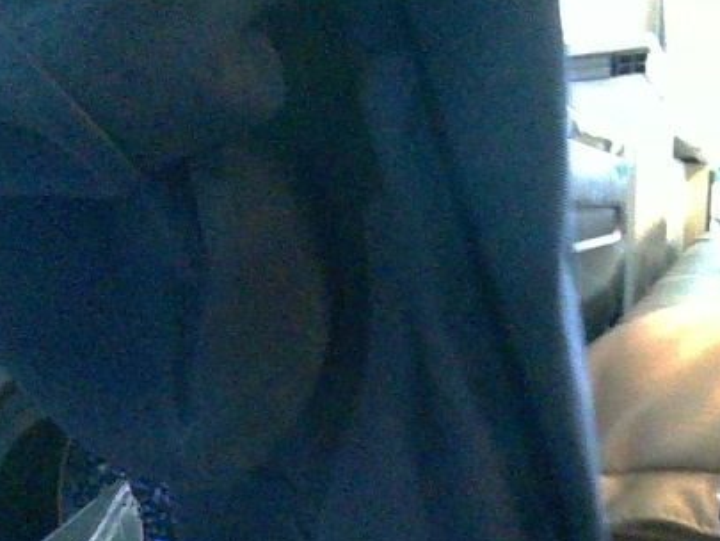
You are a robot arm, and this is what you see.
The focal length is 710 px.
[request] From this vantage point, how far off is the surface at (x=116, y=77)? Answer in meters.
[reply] Roughly 0.140 meters from the viewpoint.
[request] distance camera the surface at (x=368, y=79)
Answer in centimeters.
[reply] About 16.5 centimeters.
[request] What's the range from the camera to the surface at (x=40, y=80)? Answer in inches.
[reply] Roughly 5.4 inches from the viewpoint.
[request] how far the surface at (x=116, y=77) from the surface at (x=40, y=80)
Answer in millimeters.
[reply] Close to 14 millimeters.
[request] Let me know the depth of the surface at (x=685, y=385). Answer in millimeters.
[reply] It's about 333 millimeters away.
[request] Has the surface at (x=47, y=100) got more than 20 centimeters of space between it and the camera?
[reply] no
